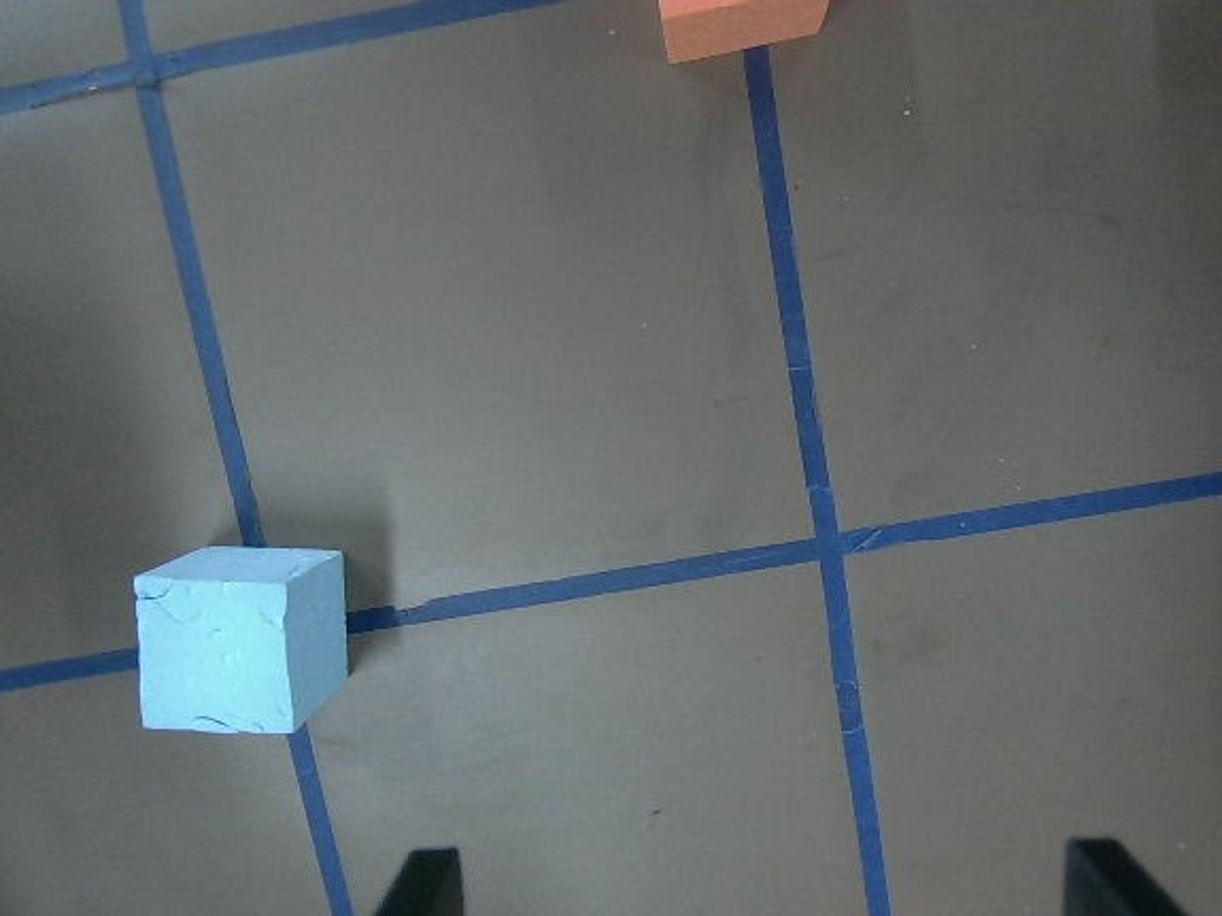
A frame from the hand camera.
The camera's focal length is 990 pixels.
* **depth at the block at column 239, row 625:** 15 inches
* **width across the block at column 239, row 625:** 3 inches
